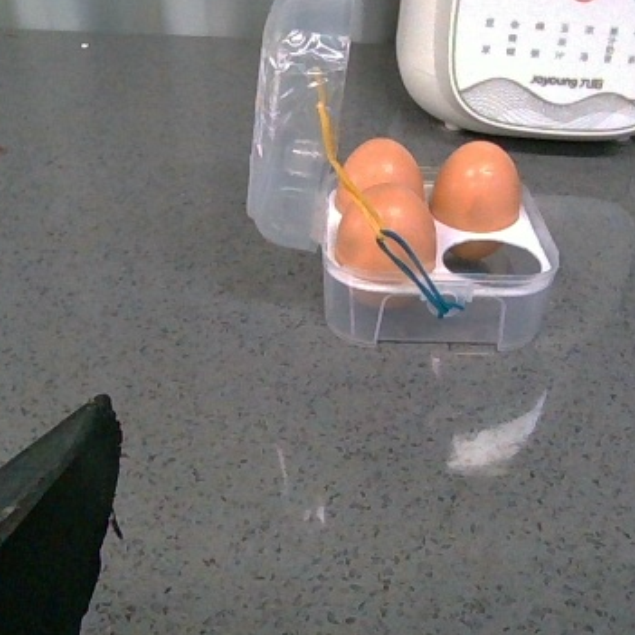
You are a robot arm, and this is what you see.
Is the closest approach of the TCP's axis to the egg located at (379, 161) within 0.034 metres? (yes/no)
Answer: No.
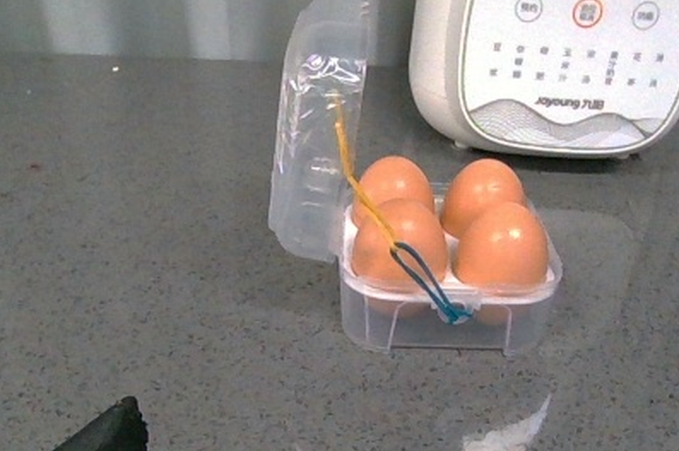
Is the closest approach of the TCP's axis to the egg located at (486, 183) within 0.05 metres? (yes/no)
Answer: No.
